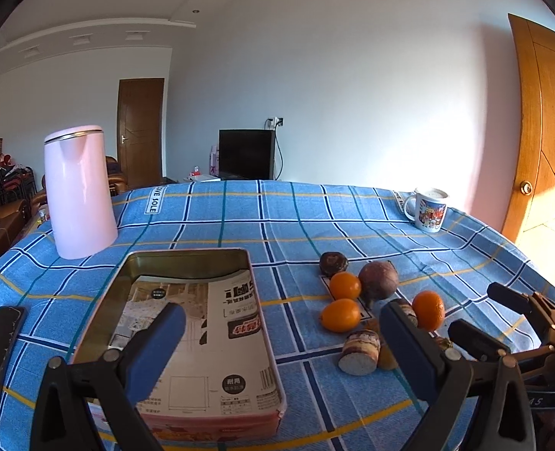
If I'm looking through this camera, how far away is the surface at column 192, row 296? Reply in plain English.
The surface at column 192, row 296 sits 25.0 cm from the camera.
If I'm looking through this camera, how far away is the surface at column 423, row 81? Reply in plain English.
The surface at column 423, row 81 sits 94.0 cm from the camera.
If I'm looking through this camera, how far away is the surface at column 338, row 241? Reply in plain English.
The surface at column 338, row 241 sits 41.6 cm from the camera.
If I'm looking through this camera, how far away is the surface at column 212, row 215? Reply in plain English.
The surface at column 212, row 215 sits 46.3 cm from the camera.
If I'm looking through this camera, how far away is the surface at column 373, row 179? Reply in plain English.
The surface at column 373, row 179 sits 135.4 cm from the camera.
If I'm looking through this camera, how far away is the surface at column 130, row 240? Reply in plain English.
The surface at column 130, row 240 sits 36.6 cm from the camera.
